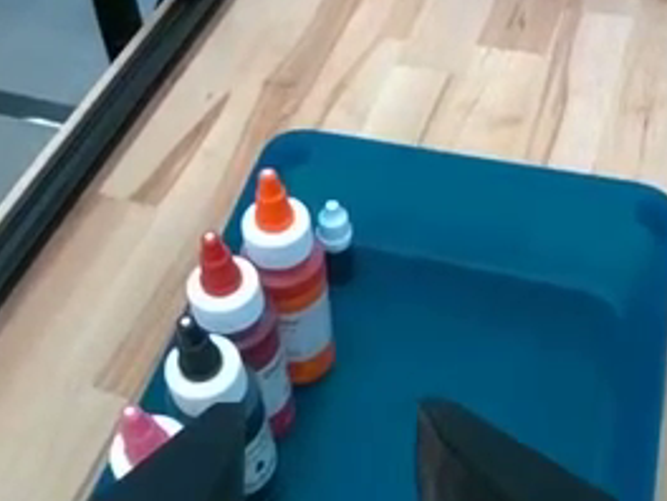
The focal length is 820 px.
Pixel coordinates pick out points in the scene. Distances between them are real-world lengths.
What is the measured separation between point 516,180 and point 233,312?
15.6 centimetres

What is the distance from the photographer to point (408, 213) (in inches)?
16.39

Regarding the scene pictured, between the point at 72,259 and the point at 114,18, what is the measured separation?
0.796 ft

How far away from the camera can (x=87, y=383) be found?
0.39m

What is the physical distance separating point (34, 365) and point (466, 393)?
213 mm

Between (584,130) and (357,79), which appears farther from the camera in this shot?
(357,79)

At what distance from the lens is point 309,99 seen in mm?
520

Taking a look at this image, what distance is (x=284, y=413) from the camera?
358mm

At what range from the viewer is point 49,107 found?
1927 mm

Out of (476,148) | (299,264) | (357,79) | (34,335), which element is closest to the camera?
(299,264)

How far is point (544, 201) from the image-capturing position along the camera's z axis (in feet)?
1.26

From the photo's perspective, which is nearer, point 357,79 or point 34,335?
point 34,335

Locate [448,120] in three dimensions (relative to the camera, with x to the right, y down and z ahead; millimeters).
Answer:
(67, -77, 500)

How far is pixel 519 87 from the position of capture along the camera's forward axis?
51.4cm

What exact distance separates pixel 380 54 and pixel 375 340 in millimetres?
223

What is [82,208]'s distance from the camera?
0.47 metres

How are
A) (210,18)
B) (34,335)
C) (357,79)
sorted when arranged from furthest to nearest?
1. (210,18)
2. (357,79)
3. (34,335)

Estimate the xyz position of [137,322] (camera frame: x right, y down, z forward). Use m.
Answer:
(-0.101, 0.037, 0.414)

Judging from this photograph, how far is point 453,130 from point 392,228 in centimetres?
9.8

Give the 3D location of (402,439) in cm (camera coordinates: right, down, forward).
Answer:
(3.0, 8.4, 36.5)

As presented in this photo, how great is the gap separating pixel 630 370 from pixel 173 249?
0.24 meters

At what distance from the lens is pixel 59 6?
2.22 metres

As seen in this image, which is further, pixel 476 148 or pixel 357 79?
pixel 357 79
